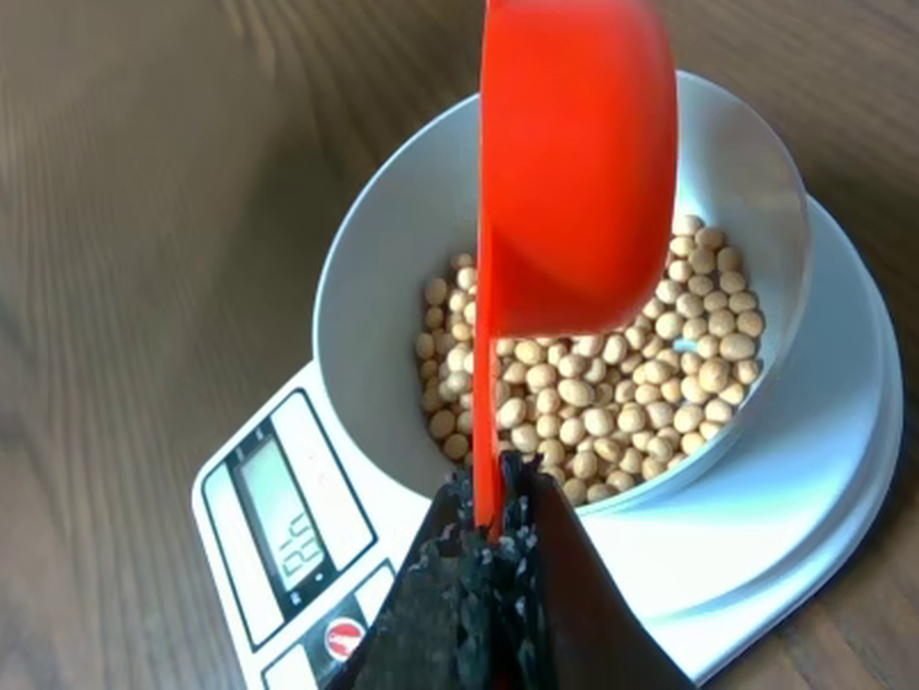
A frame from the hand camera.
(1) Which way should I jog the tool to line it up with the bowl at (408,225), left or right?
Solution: left
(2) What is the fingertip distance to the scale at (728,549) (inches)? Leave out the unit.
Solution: 3.9
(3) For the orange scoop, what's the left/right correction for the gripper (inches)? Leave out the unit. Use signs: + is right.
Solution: +0.5
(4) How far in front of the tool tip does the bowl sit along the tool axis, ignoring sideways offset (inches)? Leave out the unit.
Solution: 5.0
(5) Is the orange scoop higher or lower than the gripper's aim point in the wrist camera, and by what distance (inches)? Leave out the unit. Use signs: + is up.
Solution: +1.6
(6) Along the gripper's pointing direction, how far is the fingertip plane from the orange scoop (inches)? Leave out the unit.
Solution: 1.0
